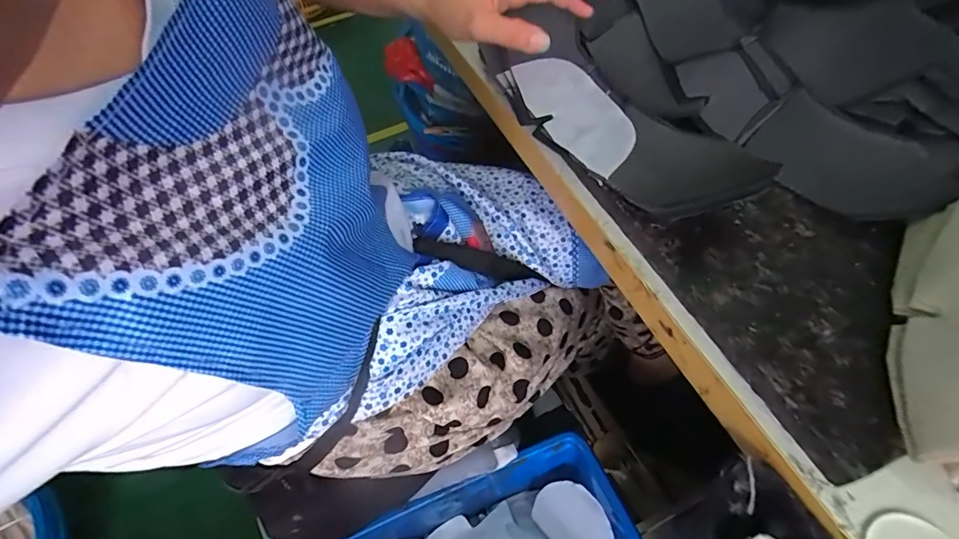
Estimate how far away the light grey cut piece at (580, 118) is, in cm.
39.0
